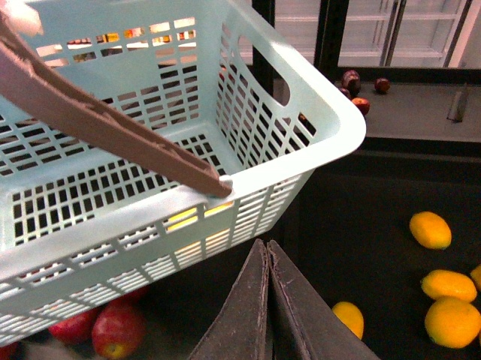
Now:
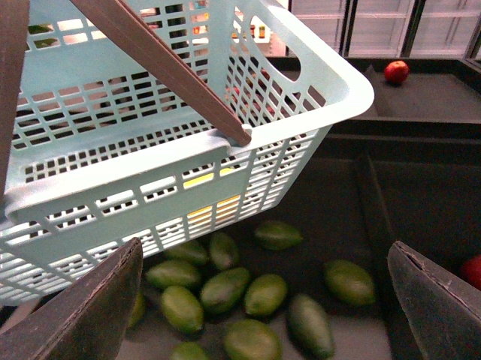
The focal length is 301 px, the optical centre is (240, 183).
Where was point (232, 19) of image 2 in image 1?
[220, 35]
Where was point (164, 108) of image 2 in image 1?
[154, 126]
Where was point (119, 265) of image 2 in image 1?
on the gripper
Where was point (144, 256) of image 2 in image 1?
[132, 289]
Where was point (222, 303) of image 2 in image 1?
hidden
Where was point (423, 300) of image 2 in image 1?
on the gripper
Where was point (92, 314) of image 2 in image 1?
on the gripper
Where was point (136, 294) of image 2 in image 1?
on the gripper
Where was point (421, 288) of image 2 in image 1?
on the gripper
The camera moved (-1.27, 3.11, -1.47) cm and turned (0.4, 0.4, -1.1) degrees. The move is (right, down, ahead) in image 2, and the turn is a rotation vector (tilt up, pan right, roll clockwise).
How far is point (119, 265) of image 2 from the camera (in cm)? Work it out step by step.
Same point in image 1: it moves with the camera, so can't triangulate
Depth by eye ≈ 8.2 cm
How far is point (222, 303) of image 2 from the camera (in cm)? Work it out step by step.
Same point in image 1: hidden, so can't triangulate
Depth by eye ≈ 41.8 cm
